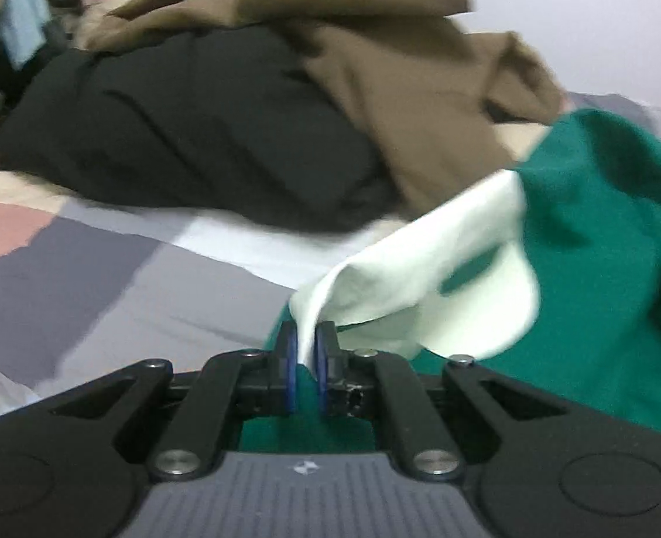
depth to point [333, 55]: 14.8 in.
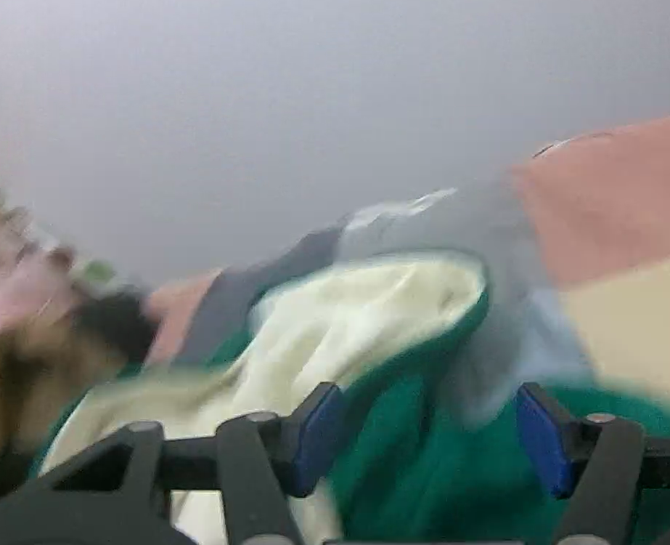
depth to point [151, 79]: 50.5 in.
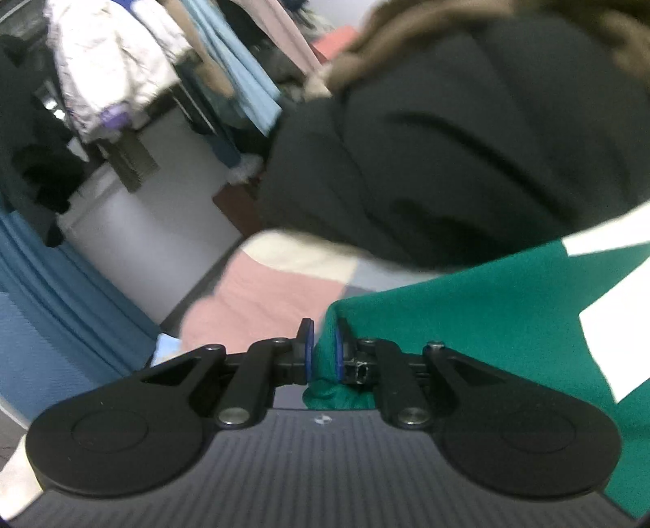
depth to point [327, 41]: 48.0 in.
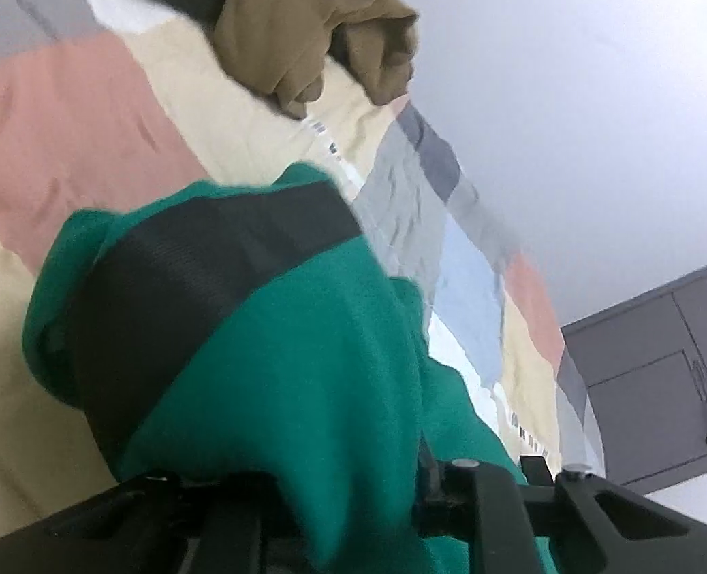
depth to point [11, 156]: 8.8 in.
